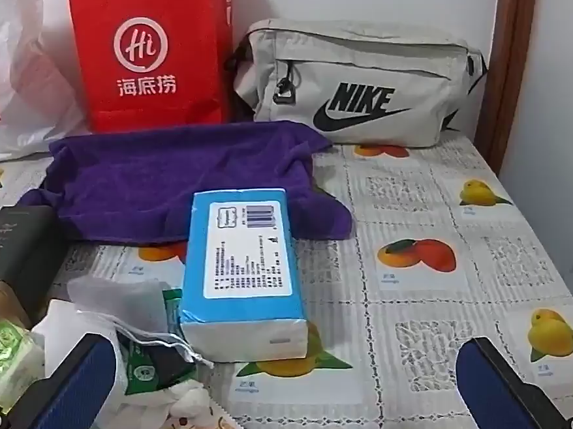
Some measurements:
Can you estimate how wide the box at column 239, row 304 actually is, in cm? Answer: ~8.5 cm
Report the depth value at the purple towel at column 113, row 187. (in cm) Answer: ~48.9 cm
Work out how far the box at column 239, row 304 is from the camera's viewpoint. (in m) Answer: ~0.277 m
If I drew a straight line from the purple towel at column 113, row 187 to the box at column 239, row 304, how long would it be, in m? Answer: ~0.305 m
